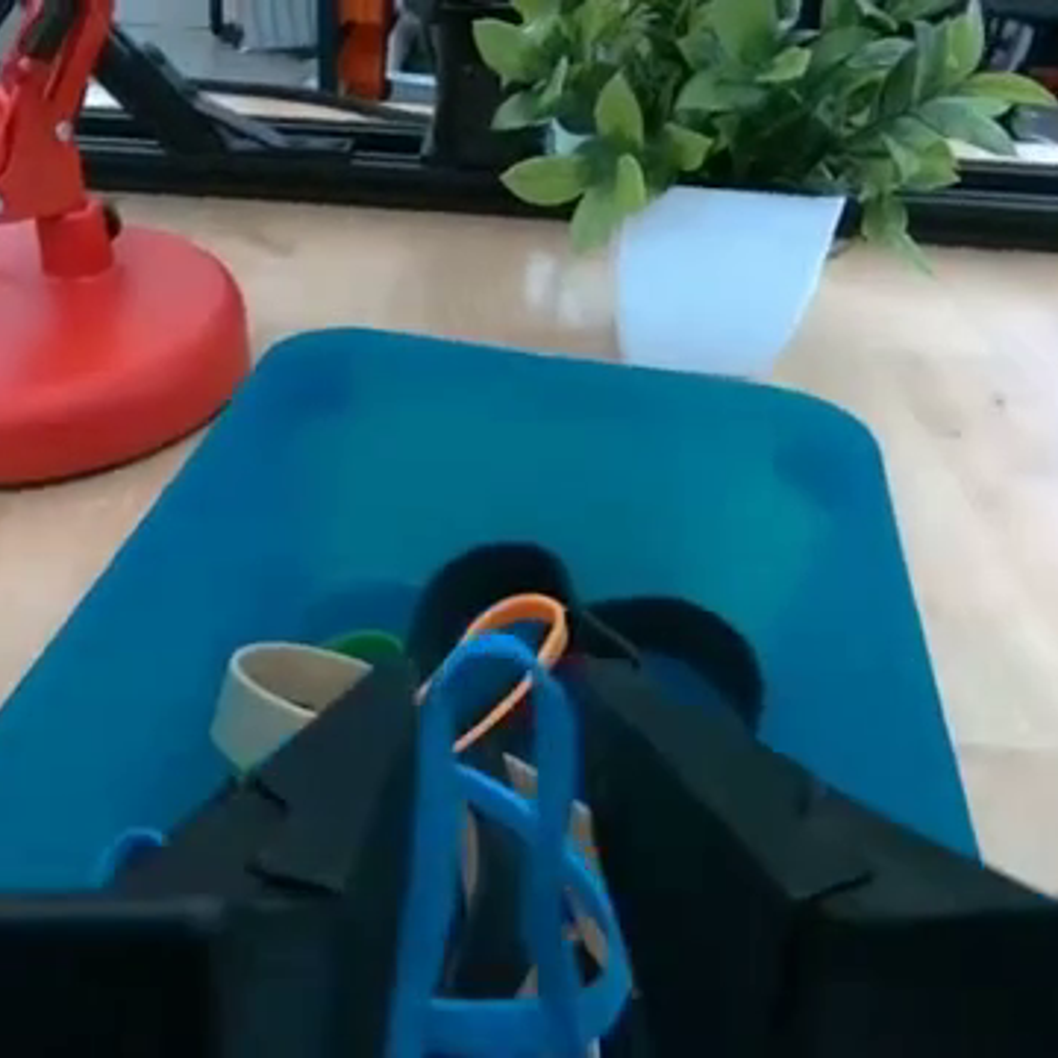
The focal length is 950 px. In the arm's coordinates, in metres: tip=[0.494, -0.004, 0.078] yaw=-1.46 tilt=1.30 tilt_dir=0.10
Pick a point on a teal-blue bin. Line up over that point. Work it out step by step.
Teal-blue bin: pixel (692, 504)
Where the gripper would land: (469, 915)
Gap right in the picture ~ 0.058 m
Gap up in the picture ~ 0.107 m
Picture right, in the arm's axes = (cos(yaw), sin(yaw)) = (cos(-1.46), sin(-1.46)) = (0.111, -0.994)
Picture up, in the arm's axes = (-sin(yaw), cos(yaw)) = (0.994, 0.111)
Move = gap right * picture right + gap up * picture up = 0.058 * (0.111, -0.994) + 0.107 * (0.994, 0.111) = (0.113, -0.046) m
Target = tip + move = (0.494, -0.004) + (0.113, -0.046) = (0.607, -0.050) m
Distance to move = sqrt(0.113**2 + (-0.046)**2) = 0.122 m
Lined up already (within 0.02 m)? 0.122 >= 0.02, so no
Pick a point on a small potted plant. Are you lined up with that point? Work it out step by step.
Small potted plant: pixel (724, 177)
Where the gripper would land: (469, 915)
Gap right in the picture ~ 0.088 m
Gap up in the picture ~ 0.223 m
Picture right, in the arm's axes = (cos(yaw), sin(yaw)) = (cos(-1.46), sin(-1.46)) = (0.111, -0.994)
Picture up, in the arm's axes = (-sin(yaw), cos(yaw)) = (0.994, 0.111)
Move = gap right * picture right + gap up * picture up = 0.088 * (0.111, -0.994) + 0.223 * (0.994, 0.111) = (0.231, -0.063) m
Target = tip + move = (0.494, -0.004) + (0.231, -0.063) = (0.725, -0.067) m
Distance to move = sqrt(0.231**2 + (-0.063)**2) = 0.239 m
Lined up (within 0.02 m)? 0.239 >= 0.02, so no
